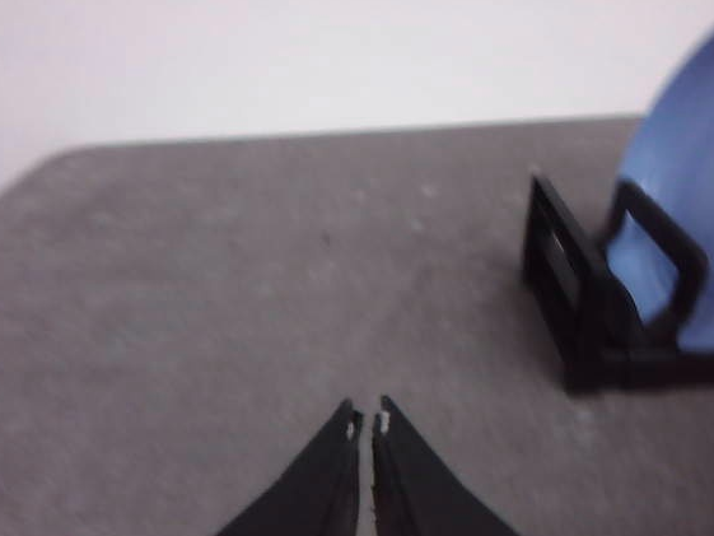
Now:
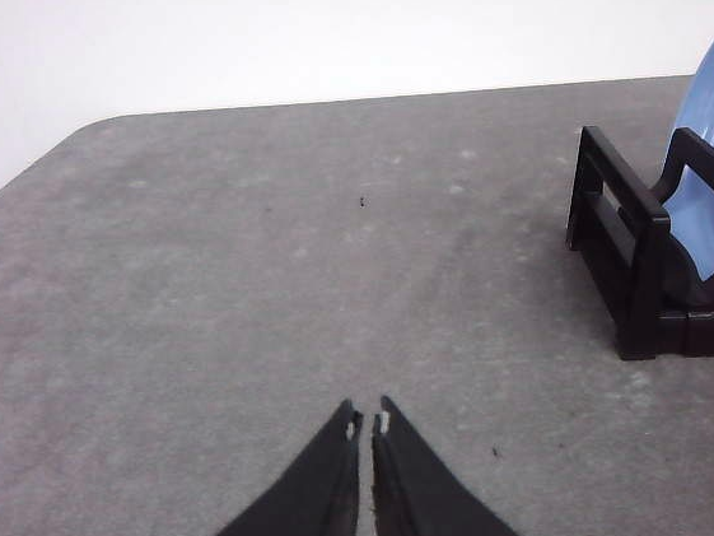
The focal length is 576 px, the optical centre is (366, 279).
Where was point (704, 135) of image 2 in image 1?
[643, 184]
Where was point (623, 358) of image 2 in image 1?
[569, 394]
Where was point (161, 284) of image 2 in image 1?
[123, 322]
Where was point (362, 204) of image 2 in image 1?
[326, 240]
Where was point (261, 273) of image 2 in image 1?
[225, 310]
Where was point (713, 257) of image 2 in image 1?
[653, 299]
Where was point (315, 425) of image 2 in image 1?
[274, 466]
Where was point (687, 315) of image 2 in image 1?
[629, 356]
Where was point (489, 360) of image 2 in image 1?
[444, 398]
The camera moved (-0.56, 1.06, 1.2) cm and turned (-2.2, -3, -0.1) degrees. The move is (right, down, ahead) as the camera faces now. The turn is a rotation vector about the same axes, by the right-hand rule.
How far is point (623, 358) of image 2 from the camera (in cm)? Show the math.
Match in image 1: (569, 394)
Lens distortion: small
With the camera's turn undone = (569, 394) rotated by (2.2, 3, 0.1) degrees = (602, 374)
Parallax in x = 602 - 623 = -21 px
Pixels from centre = 602 - 366 = 236 px
Depth = (focal length · move right - pixels from centre · move ahead) / parallax = (576 · (-0.56) - 236 · 1.2) / (-21) = (-322.56 - 283.2) / (-21) = -605.76 / (-21) = 28.8 cm
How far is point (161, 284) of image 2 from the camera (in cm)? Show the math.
Match in image 1: (123, 322)
Lens distortion: small
With the camera's turn undone = (123, 322) rotated by (2.2, 3, 0.1) degrees = (158, 299)
Parallax in y = 299 - 284 = 15 px
Pixels from centre = 299 - 279 = 20 px
Depth = (focal length · move down - pixels from centre · move ahead) / parallax = (576 · 1.06 - 20 · 1.2) / 15 = (610.56 - 24) / 15 = 586.56 / 15 = 39.1 cm
